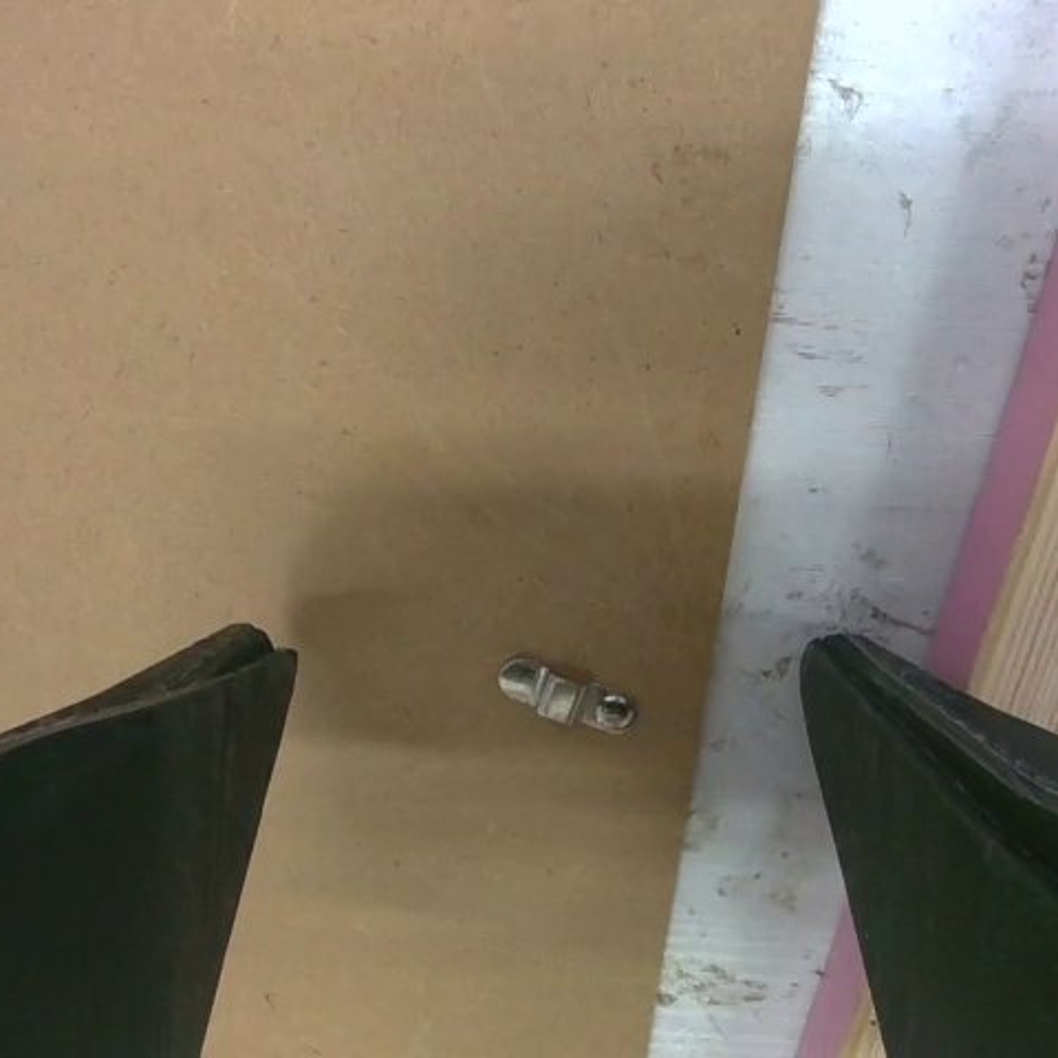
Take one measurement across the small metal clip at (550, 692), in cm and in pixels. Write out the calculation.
Actual size ≈ 2.3 cm
Endpoints: (498, 672), (631, 725)
Size in the image = √((631 - 498)² + (725 - 672)²) = 143 px
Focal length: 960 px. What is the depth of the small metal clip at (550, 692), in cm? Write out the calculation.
Distance = focal length · actual size / size in the image = 960 · 2.3 / 143 = 15.4 cm
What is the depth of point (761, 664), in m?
0.151
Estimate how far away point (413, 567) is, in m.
0.154
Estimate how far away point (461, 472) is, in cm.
14.8
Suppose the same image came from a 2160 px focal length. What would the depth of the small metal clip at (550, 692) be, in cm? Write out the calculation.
Distance = focal length · actual size / size in the image = 2160 · 2.3 / 143 = 34.7 cm
